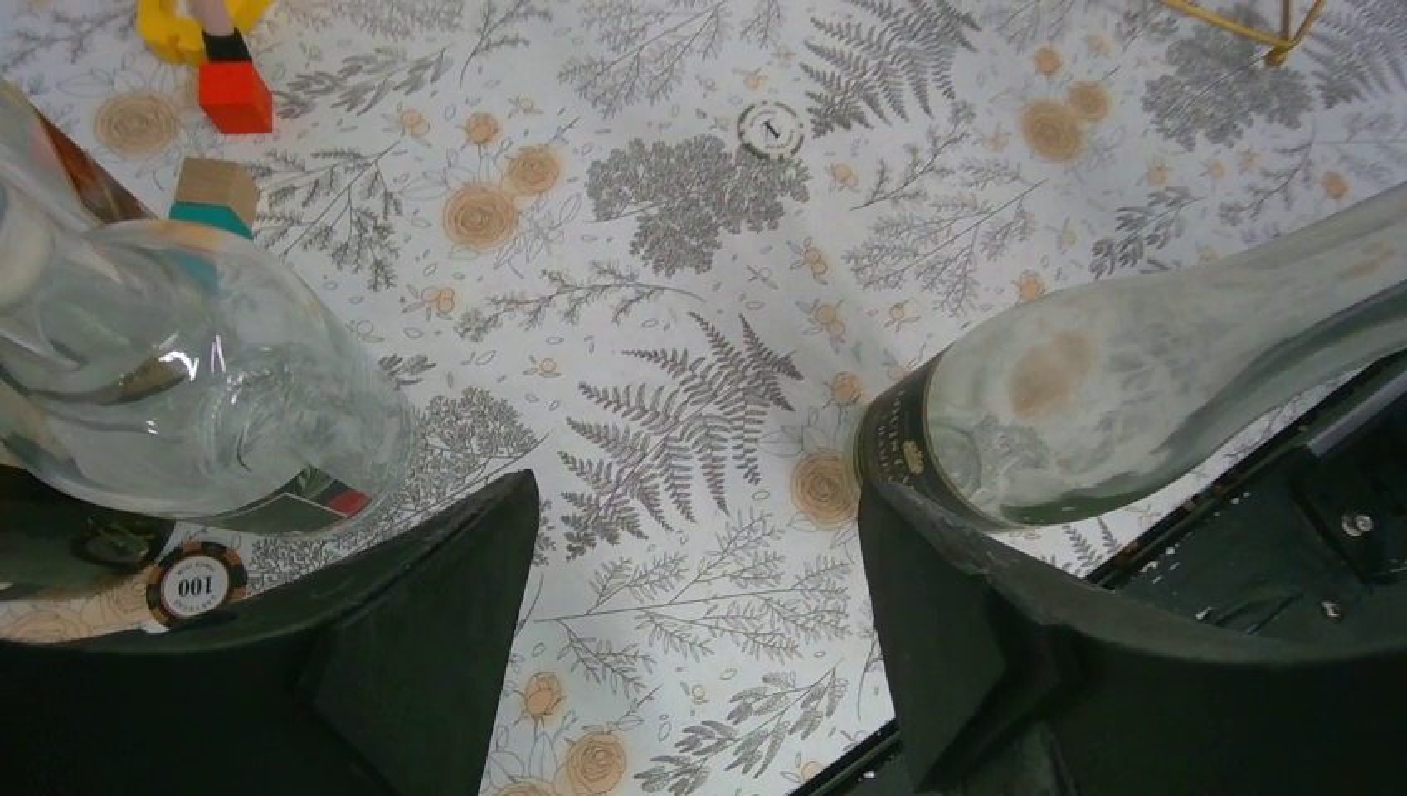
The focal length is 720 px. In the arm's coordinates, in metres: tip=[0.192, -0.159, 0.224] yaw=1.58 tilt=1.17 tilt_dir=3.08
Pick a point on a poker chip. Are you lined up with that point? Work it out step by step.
Poker chip: at (198, 579)
Going straight down, the gripper lands at: (631, 567)
Offset right in the picture: about -0.196 m
Offset up in the picture: about -0.009 m
Picture right, in the arm's axes = (cos(yaw), sin(yaw)) = (cos(1.58), sin(1.58)) = (-0.009, 1.000)
Picture up, in the arm's axes = (-sin(yaw), cos(yaw)) = (-1.000, -0.009)
Move = offset right * picture right + offset up * picture up = -0.196 * (-0.009, 1.000) + (-0.009) * (-1.000, -0.009) = (0.011, -0.196) m
New position = tip + move = (0.192, -0.159) + (0.011, -0.196) = (0.203, -0.355) m
Distance to move = sqrt(0.011^2 + (-0.196)^2) = 0.196 m
Lined up (within 0.02 m)? 0.196 >= 0.02, so no
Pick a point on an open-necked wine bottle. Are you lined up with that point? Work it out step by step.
Open-necked wine bottle: at (1087, 397)
Going straight down, the gripper lands at: (631, 567)
Offset right in the picture: about 0.125 m
Offset up in the picture: about 0.040 m
Picture right, in the arm's axes = (cos(yaw), sin(yaw)) = (cos(1.58), sin(1.58)) = (-0.009, 1.000)
Picture up, in the arm's axes = (-sin(yaw), cos(yaw)) = (-1.000, -0.009)
Move = offset right * picture right + offset up * picture up = 0.125 * (-0.009, 1.000) + 0.040 * (-1.000, -0.009) = (-0.041, 0.125) m
New position = tip + move = (0.192, -0.159) + (-0.041, 0.125) = (0.151, -0.034) m
Distance to move = sqrt((-0.041)^2 + 0.125^2) = 0.132 m
Lined up (within 0.02 m)? 0.132 >= 0.02, so no
